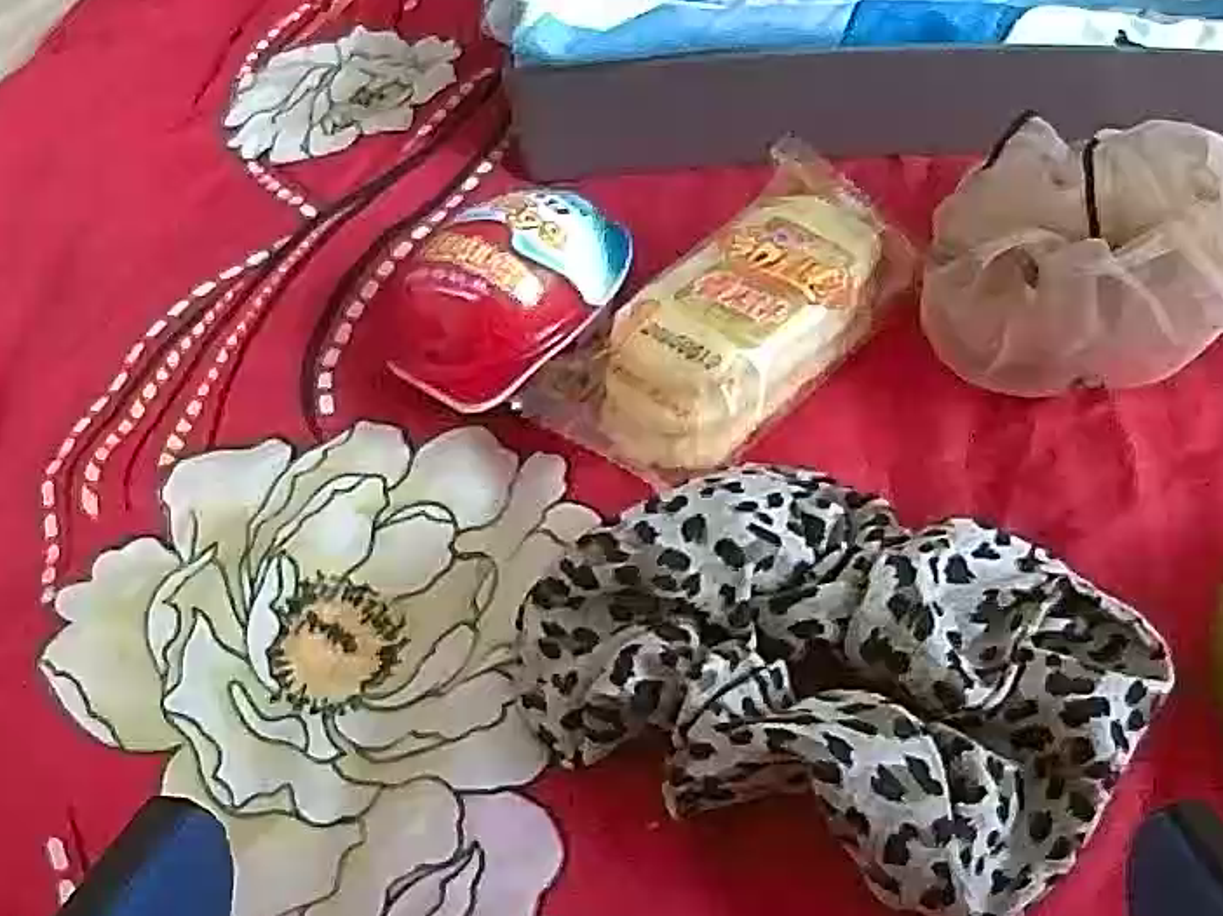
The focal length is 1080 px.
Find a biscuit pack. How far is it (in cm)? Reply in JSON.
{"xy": [741, 331], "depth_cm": 23.0}
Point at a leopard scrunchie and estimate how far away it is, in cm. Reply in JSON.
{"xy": [845, 680], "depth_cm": 18.0}
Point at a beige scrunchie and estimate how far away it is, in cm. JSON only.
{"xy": [1107, 262], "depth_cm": 22.0}
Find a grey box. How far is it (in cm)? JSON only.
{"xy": [950, 105], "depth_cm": 29.8}
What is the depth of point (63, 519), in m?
0.222
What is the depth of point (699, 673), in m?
0.169
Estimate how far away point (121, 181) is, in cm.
30.8
